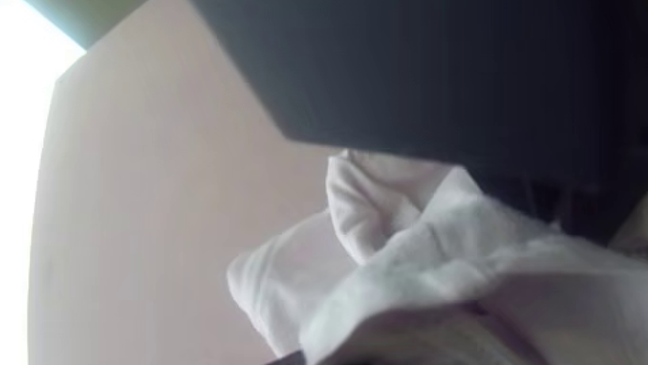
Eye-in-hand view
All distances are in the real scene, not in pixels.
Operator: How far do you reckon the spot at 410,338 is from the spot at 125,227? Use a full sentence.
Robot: The segment joining the spot at 410,338 and the spot at 125,227 has a length of 30.8 cm.
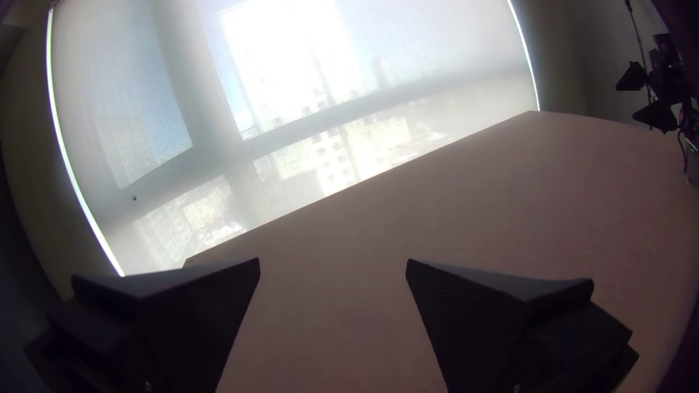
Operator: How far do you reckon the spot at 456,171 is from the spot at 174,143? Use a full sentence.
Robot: The segment joining the spot at 456,171 and the spot at 174,143 has a length of 66.0 cm.
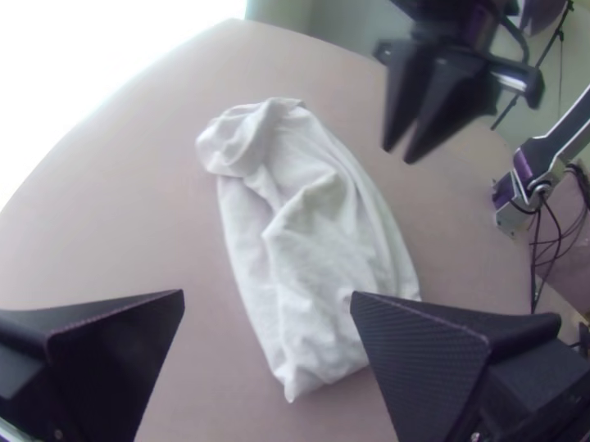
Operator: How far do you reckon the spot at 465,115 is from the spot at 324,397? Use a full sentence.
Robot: The segment joining the spot at 465,115 and the spot at 324,397 has a length of 25.1 cm.
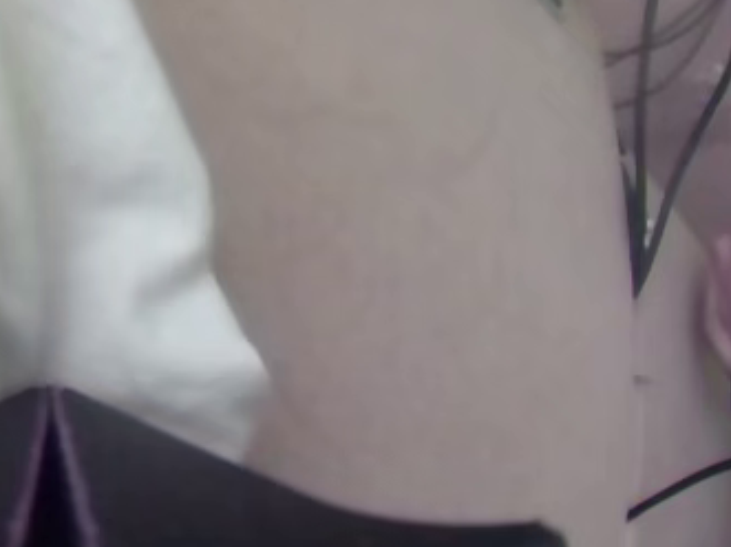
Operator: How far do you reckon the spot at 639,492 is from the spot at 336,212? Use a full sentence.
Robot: The segment joining the spot at 639,492 and the spot at 336,212 has a length of 24.1 cm.
